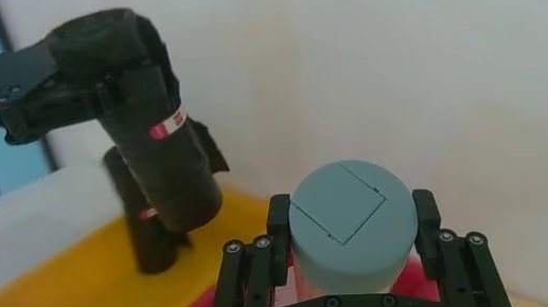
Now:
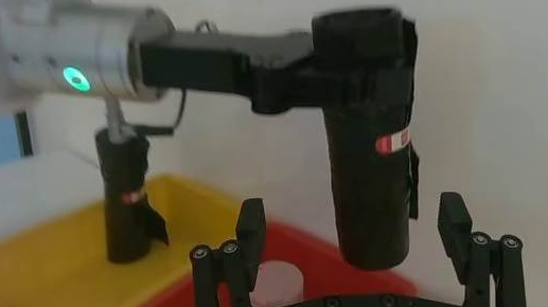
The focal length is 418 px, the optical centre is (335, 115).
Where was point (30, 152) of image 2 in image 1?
[55, 166]
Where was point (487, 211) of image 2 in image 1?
[504, 194]
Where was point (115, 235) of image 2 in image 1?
[141, 249]
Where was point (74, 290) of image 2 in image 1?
[112, 306]
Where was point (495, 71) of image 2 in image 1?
[497, 51]
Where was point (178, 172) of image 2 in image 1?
hidden
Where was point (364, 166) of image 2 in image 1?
moved
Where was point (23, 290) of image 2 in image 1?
out of view
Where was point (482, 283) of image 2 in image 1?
on the gripper
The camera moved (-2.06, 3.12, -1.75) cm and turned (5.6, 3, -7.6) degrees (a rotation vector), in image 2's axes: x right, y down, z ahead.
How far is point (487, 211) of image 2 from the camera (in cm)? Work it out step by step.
Match in image 1: (504, 194)
Lens distortion: small
Corrected for the turn = (504, 194) rotated by (-5.6, -3, 7.6) degrees = (468, 256)
Disparity in y = 256 - 211 = 45 px
Pixels from centre = 256 - 115 = 141 px
Depth = (focal length · move down - pixels from centre · move ahead) / disparity = (418 · 3.12 - 141 · (-1.75)) / 45 = (1304.16 - (-246.75)) / 45 = 1550.91 / 45 = 34.5 cm
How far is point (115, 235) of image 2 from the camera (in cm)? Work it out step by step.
Match in image 1: (141, 249)
Lens distortion: small
Corrected for the turn = (141, 249) rotated by (-5.6, -3, 7.6) degrees = (86, 269)
Disparity in y = 269 - 235 = 34 px
Pixels from centre = 269 - 115 = 154 px
Depth = (focal length · move down - pixels from centre · move ahead) / disparity = (418 · 3.12 - 154 · (-1.75)) / 34 = (1304.16 - (-269.5)) / 34 = 1573.66 / 34 = 46.3 cm
